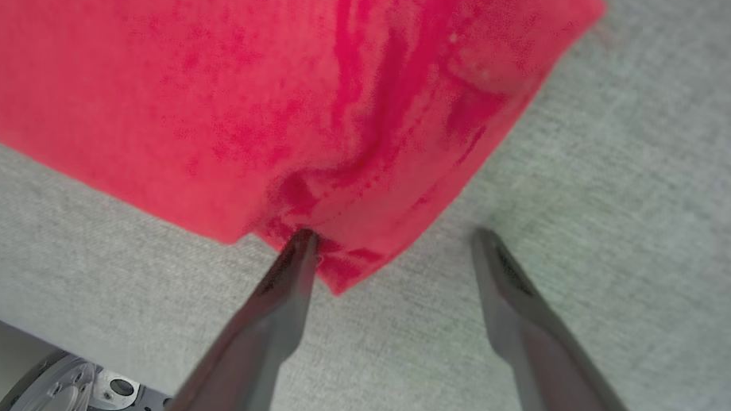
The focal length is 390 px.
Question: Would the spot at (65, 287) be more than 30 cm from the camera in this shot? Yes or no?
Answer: no

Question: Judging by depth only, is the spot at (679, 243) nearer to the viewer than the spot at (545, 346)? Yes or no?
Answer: no

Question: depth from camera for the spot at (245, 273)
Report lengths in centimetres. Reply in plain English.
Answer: Estimated at 11.6 cm.

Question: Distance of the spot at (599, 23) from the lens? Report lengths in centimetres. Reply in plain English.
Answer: 7.7 cm or so.

